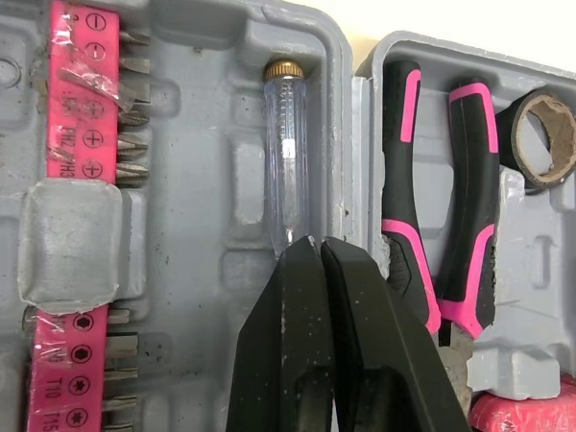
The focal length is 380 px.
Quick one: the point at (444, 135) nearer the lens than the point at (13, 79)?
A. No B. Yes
A
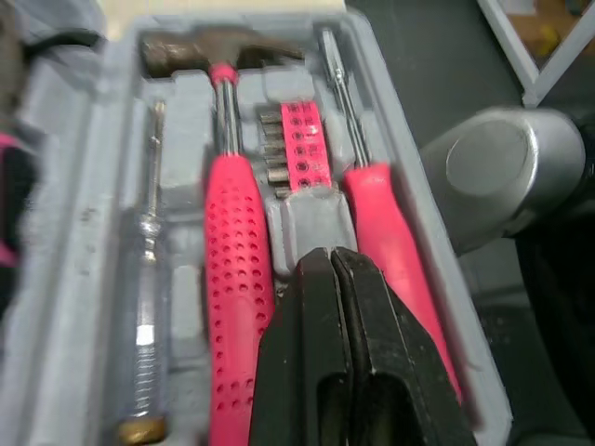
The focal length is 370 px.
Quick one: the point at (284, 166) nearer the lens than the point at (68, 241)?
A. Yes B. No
B
